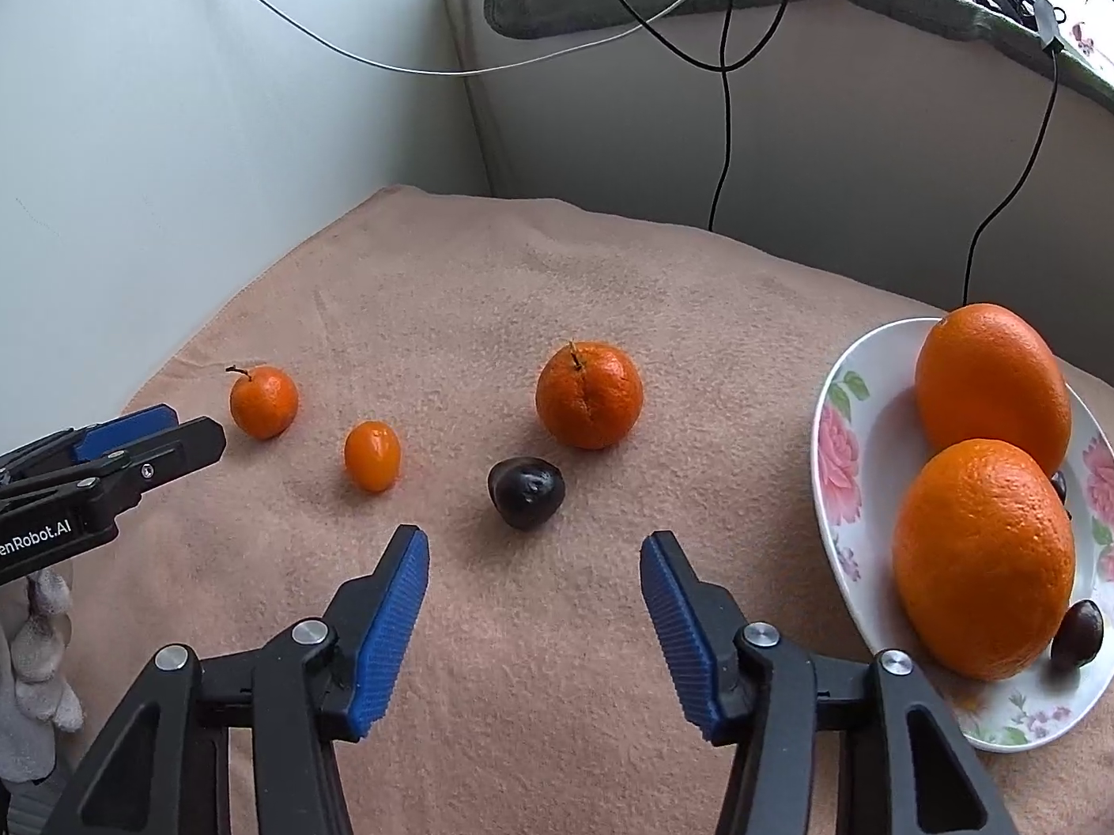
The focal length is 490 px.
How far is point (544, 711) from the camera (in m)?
0.128
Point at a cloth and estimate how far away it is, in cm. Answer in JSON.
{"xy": [533, 792], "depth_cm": 11.1}
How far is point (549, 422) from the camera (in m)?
0.182
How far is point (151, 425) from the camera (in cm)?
18.4
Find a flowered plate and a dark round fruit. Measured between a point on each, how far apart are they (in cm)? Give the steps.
Flowered plate: at (871, 449), depth ≈ 14.6 cm
Dark round fruit: at (528, 489), depth ≈ 15.8 cm
Difference across the image ≈ 12.6 cm
Depth difference = 15.8 − 14.6 = 1.2 cm
Total distance = √(difference across the image² + depth difference²) = √(12.6² + 1.2²) = 12.7 cm
